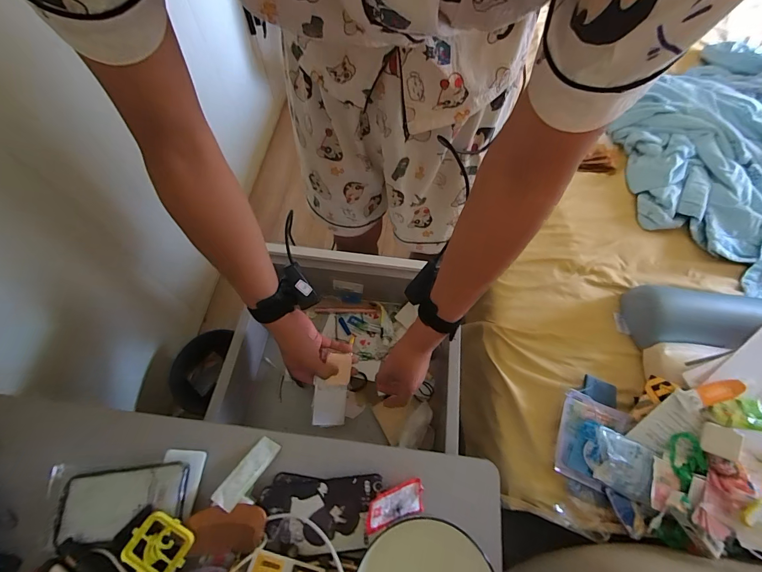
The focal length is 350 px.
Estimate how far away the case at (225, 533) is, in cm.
40.8
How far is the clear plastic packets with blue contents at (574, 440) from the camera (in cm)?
60.3
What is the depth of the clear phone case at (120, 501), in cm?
42.0
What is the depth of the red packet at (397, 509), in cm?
42.3
